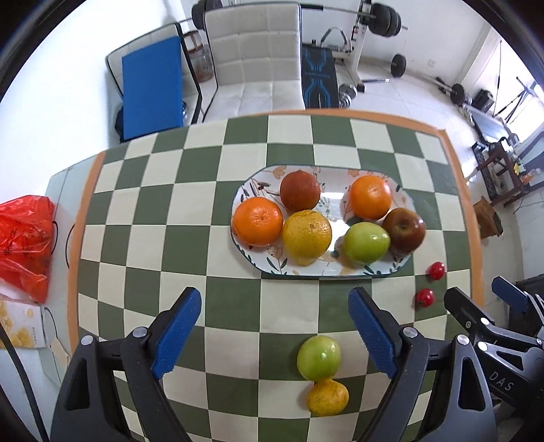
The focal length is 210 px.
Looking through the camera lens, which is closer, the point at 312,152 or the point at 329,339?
the point at 329,339

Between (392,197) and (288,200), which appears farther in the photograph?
(392,197)

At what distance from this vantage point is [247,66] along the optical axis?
731mm

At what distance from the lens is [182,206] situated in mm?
318

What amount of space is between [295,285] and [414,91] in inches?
91.98

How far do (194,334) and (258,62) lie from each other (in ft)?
3.330

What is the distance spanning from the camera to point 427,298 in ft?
0.785

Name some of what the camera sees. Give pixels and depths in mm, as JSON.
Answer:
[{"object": "oval floral plate", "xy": [262, 180], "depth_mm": 301}, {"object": "small yellow-orange fruit", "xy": [328, 397], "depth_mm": 190}, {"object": "loose green fruit", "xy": [319, 358], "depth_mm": 208}]

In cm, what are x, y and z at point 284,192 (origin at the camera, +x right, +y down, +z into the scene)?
(1.4, -4.9, 26.3)

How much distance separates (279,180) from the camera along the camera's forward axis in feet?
1.003

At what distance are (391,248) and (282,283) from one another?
0.157m

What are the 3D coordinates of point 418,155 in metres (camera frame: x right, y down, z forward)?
(0.295, -0.154, 0.329)

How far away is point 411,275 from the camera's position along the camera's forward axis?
0.273 metres

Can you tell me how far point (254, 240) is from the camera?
0.250m

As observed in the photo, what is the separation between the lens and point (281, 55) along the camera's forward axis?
673 mm

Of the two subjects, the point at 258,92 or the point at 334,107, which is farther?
the point at 334,107

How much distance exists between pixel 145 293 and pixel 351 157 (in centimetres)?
41.6

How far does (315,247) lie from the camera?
0.772 feet
